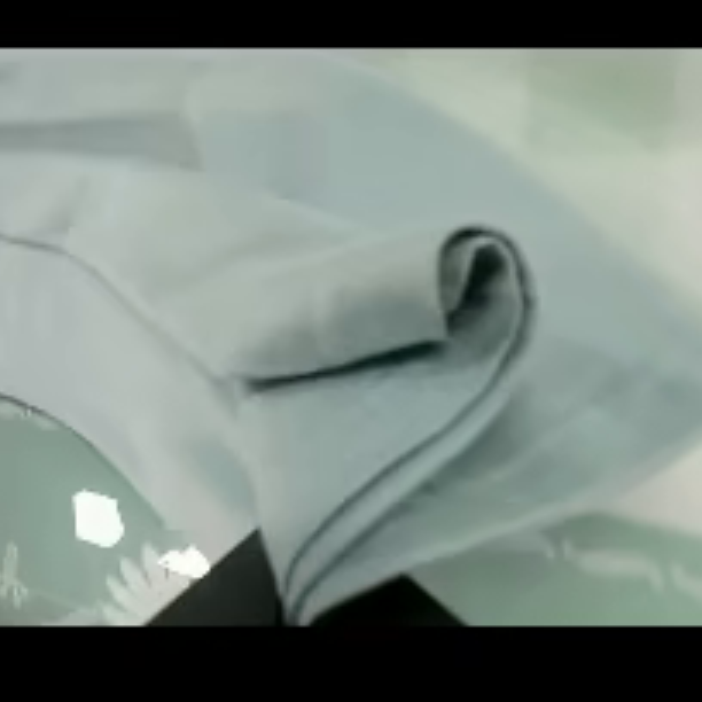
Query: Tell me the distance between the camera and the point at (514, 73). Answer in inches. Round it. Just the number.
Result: 10
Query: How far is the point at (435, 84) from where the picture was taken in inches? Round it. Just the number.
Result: 10
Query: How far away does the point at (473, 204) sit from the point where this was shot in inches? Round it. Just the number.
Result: 10
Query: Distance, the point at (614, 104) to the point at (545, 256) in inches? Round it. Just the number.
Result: 2
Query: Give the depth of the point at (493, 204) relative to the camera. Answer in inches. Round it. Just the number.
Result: 10
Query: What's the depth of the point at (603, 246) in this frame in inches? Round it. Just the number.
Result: 10
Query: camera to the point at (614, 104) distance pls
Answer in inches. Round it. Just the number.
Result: 9
